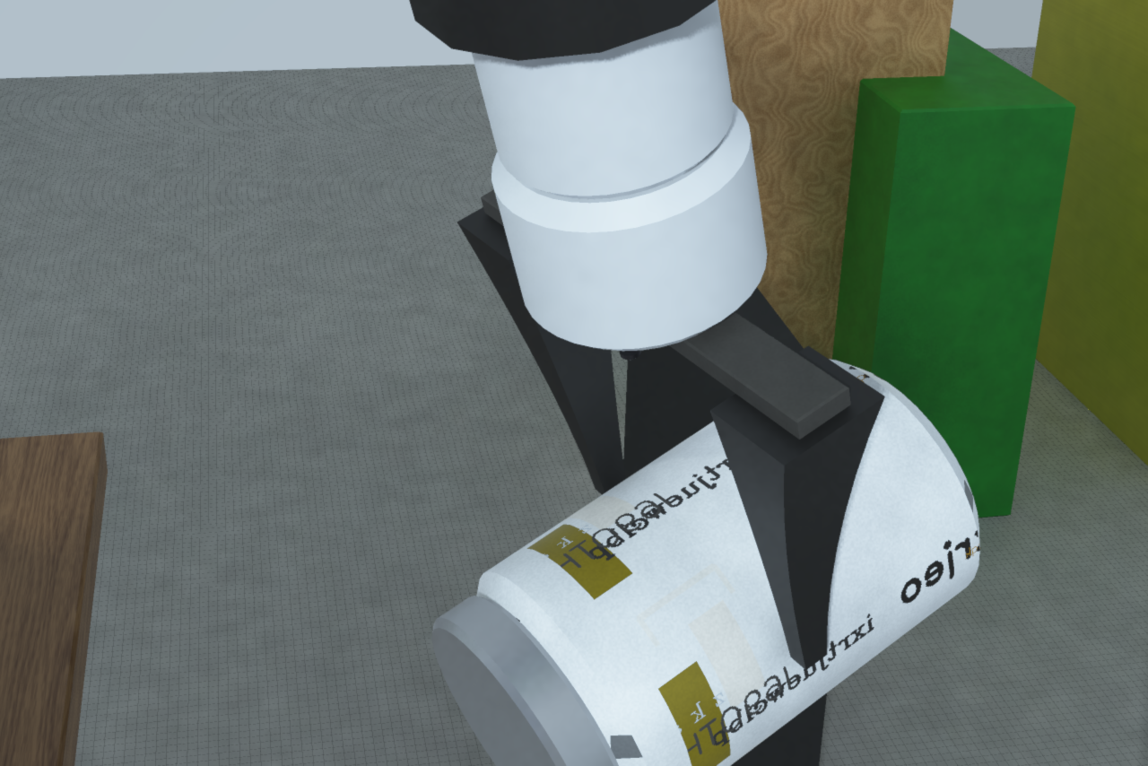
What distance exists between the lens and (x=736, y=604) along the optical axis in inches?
17.14

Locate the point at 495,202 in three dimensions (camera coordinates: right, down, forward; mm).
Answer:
(-21, -48, 438)

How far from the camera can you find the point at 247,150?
438.7 centimetres

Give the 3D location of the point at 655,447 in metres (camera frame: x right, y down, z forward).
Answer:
(0.106, 0.084, 2.155)

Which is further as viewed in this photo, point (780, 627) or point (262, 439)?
point (262, 439)

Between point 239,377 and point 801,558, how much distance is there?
2844 millimetres

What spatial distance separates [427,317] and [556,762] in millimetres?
3035

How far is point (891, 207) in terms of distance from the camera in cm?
245.3

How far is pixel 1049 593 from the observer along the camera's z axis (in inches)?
100.02

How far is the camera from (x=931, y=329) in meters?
2.56

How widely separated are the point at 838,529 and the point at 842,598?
5.2 cm

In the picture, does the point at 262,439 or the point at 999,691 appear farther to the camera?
the point at 262,439

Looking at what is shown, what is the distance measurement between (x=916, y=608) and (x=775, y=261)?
7.231 feet

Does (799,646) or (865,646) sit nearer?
(799,646)

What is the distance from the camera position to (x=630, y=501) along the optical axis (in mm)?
456

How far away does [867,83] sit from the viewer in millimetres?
2515

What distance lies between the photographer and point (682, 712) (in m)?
0.43
